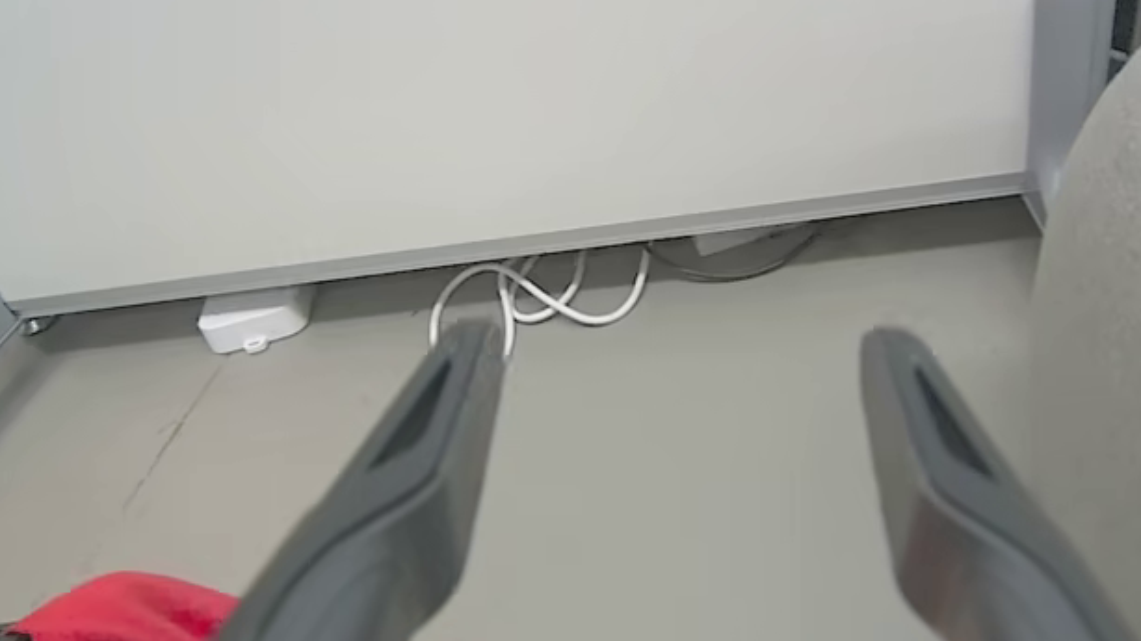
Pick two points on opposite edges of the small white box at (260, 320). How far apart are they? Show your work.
Physical span ≈ 9.8 cm
Edge pixels: (200, 329), (308, 313)
Span in pixels = √((308 - 200)² + (329 - 313)²) = 109 px
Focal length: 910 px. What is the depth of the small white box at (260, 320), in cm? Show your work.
Depth = focal length · physical span / span in pixels = 910 · 9.8 / 109 = 81.8 cm
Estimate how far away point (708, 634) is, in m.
0.540
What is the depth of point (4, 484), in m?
0.750
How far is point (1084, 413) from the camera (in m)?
0.347
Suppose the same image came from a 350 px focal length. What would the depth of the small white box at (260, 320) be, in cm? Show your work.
Depth = focal length · physical span / span in pixels = 350 · 9.8 / 109 = 31.5 cm
